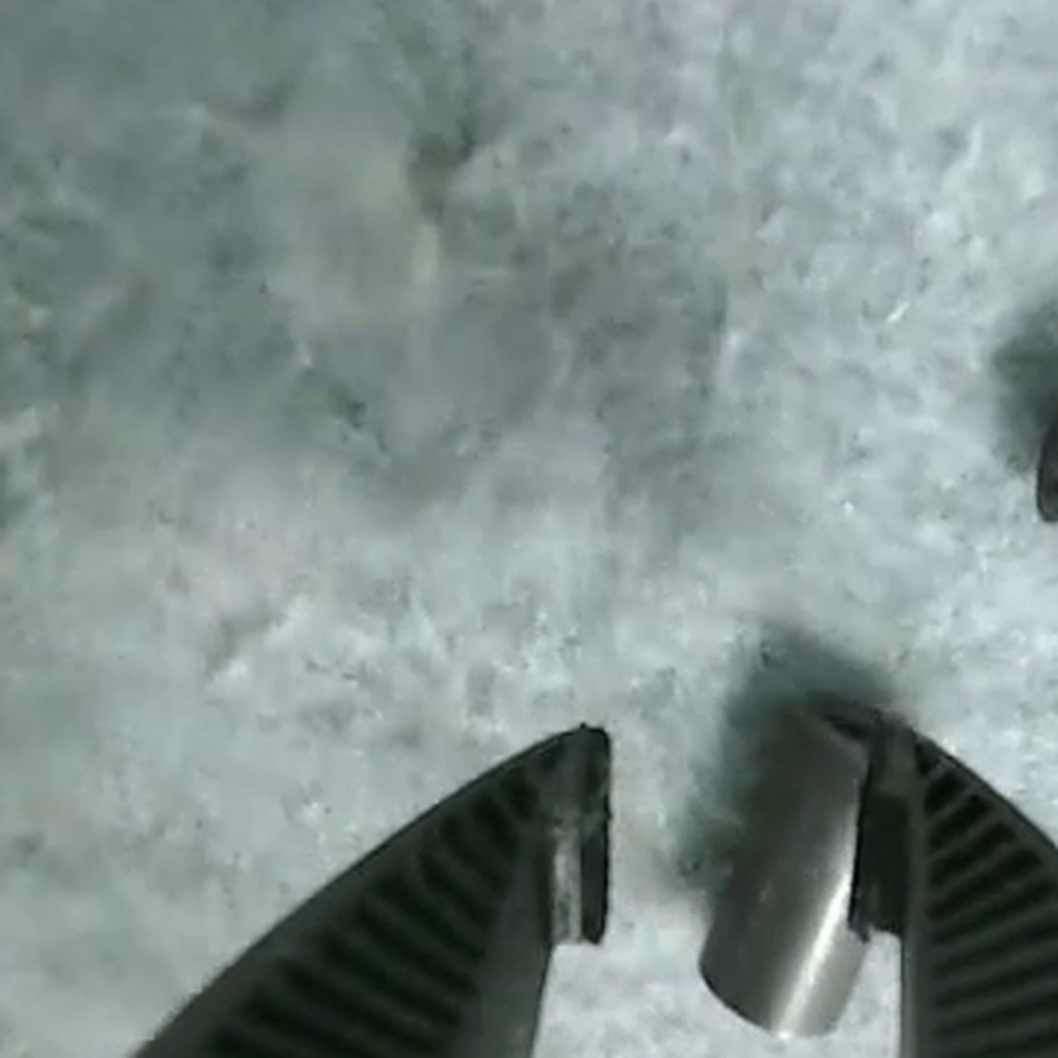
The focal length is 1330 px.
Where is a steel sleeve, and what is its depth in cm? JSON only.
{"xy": [792, 884], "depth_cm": 14.7}
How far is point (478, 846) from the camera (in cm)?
10.3
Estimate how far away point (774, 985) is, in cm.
14.7
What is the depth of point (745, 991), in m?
0.148
